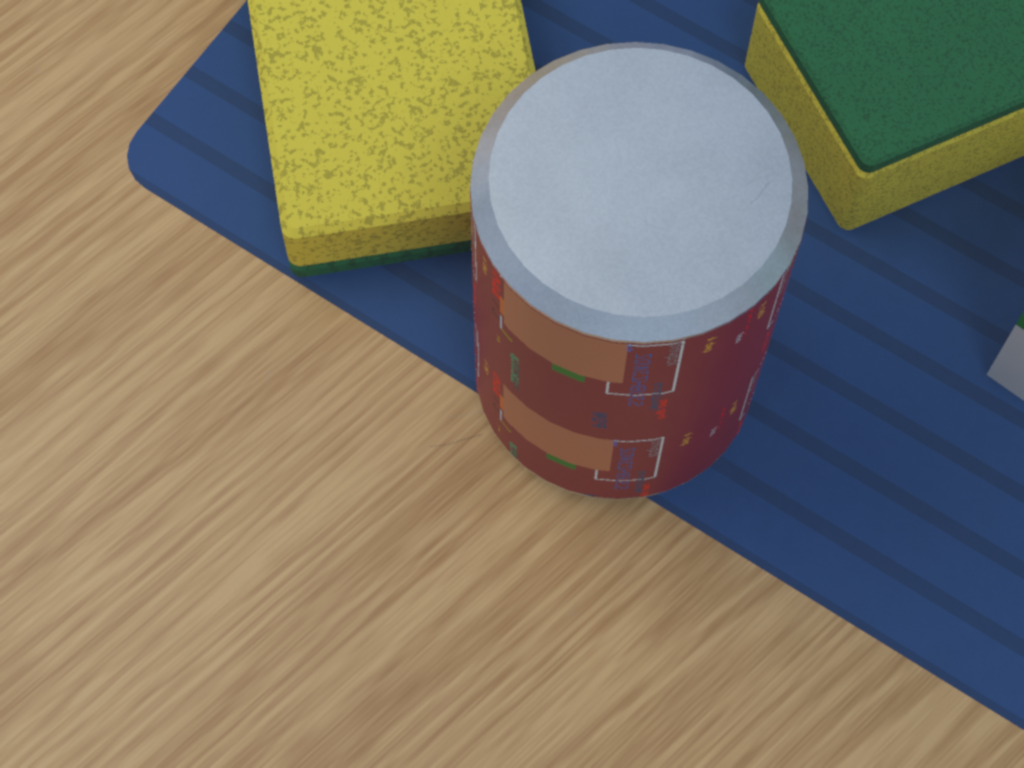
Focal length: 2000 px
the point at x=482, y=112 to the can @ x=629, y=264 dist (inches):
5
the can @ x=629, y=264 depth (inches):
17
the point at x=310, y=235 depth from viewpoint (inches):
21
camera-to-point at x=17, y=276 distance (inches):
21
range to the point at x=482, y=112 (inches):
21
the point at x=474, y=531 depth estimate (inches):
20
